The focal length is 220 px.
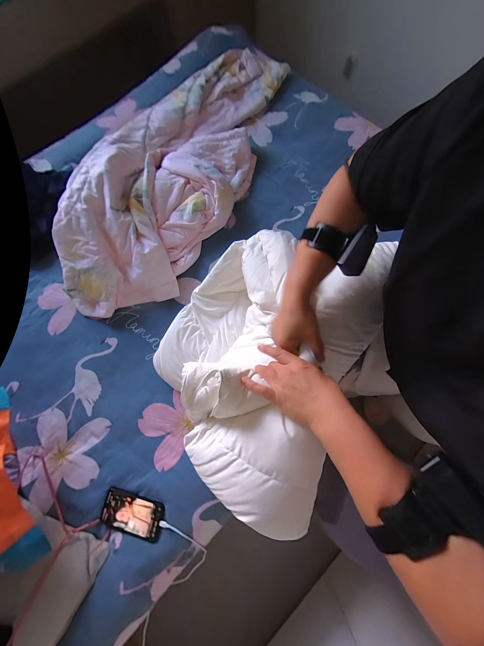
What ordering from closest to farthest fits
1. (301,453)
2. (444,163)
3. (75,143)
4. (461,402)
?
(444,163), (461,402), (301,453), (75,143)

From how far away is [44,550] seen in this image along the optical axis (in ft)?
1.55

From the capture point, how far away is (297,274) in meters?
0.33

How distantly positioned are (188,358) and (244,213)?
556 mm

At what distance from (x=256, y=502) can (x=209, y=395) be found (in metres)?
0.15

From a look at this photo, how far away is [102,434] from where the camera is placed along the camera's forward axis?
0.64m

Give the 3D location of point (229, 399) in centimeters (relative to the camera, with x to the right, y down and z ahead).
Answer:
(-1.7, 11.0, 30.9)

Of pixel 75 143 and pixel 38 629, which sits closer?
pixel 38 629

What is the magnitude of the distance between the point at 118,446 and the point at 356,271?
0.75m

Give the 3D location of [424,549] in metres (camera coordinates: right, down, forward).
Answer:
(0.157, 0.194, 0.186)

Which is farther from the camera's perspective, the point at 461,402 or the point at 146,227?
the point at 146,227

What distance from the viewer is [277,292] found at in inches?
16.00

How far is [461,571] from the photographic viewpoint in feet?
0.57

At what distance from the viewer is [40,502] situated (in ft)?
1.95

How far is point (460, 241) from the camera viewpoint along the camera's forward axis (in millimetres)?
176

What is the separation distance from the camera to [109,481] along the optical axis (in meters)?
0.60

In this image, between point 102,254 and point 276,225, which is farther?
point 276,225

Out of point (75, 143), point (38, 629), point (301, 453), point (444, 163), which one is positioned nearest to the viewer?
point (444, 163)

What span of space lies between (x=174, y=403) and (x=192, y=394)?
12.94 inches

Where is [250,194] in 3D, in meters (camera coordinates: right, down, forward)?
(0.032, -0.482, 0.809)

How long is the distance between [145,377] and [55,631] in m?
0.56

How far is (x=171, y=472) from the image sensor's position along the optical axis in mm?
588

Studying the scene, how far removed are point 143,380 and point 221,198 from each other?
25.68 inches
